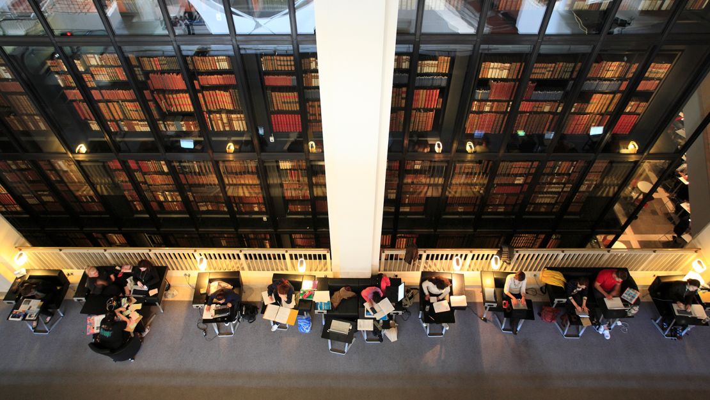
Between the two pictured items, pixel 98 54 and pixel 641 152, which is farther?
pixel 641 152

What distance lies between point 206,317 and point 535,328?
4.21 m

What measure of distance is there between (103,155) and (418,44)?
14.3 ft

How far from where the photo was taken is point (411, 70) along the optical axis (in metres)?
4.78

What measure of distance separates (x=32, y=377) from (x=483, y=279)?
5751mm

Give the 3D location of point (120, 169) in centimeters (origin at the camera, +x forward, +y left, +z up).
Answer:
(586, 328, 43)

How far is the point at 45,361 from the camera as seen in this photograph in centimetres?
522

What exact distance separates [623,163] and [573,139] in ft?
2.81

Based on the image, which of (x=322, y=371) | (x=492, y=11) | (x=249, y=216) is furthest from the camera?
(x=249, y=216)

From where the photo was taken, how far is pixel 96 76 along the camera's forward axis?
16.2ft

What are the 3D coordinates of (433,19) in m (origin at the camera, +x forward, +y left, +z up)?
(4.38, -0.82, 1.89)

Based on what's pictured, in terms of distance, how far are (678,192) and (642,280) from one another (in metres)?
2.67

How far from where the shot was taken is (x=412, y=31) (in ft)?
14.6

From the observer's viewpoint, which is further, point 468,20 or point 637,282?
point 637,282

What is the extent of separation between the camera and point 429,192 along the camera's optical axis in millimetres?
6223

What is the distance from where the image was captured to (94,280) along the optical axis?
18.1ft

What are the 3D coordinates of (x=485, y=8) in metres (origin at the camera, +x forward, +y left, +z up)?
(4.28, -1.34, 1.96)

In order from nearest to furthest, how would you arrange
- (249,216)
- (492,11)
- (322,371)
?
(492,11) → (322,371) → (249,216)

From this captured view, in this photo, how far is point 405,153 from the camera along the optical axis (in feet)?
18.2

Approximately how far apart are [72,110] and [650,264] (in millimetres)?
7906

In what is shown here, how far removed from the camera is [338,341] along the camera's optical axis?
5.23 metres

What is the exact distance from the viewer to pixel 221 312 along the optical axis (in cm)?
523

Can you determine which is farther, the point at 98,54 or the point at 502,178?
the point at 502,178
